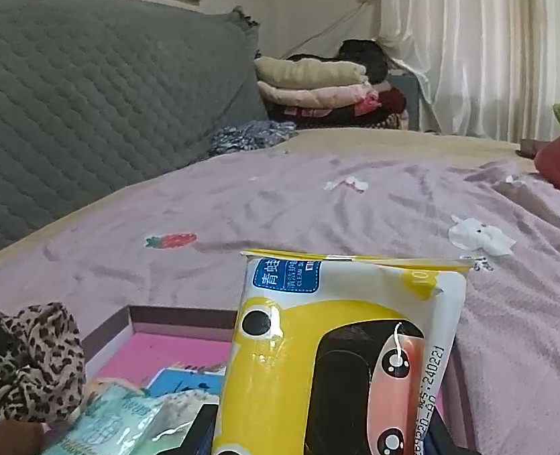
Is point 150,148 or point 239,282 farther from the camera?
point 150,148

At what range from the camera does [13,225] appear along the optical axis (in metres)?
0.695

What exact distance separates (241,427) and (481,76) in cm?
284.2

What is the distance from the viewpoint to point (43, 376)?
0.174m

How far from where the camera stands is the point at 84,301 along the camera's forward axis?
1.455ft

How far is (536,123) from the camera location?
2.292 meters

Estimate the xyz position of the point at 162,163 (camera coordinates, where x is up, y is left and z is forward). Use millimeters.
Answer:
(196, 343, 1175)

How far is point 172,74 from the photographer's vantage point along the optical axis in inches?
48.97

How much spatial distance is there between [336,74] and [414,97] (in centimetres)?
89.7

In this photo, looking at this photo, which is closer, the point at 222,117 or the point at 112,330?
the point at 112,330

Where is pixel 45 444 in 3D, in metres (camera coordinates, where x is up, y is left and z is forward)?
(-0.123, 0.149, 0.198)

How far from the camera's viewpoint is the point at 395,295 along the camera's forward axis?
11.5cm

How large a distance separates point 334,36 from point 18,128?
2.367m

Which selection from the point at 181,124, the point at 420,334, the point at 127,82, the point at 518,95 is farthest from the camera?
the point at 518,95

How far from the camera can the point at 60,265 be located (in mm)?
541

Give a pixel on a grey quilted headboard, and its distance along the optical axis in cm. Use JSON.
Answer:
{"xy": [14, 128], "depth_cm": 70.7}

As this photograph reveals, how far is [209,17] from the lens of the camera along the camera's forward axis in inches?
62.28

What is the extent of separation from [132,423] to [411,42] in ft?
9.199
